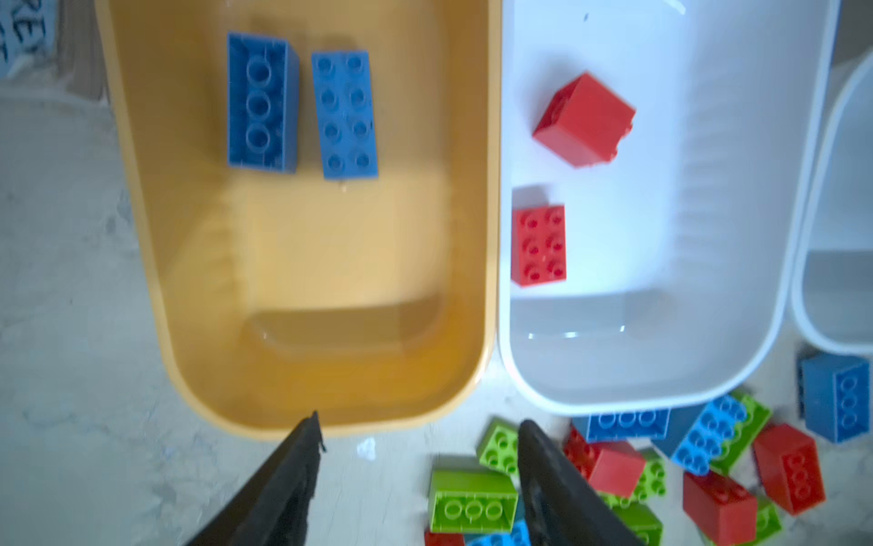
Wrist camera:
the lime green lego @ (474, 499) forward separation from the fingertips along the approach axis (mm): 73
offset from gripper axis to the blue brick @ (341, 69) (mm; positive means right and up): (-40, 102)
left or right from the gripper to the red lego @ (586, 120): right
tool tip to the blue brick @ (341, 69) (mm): 172
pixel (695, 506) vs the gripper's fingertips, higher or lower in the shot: lower
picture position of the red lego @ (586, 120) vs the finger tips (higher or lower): higher
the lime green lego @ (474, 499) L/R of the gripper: right
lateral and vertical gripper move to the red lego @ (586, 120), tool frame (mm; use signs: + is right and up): (98, 78)
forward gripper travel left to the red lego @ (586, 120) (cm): 13
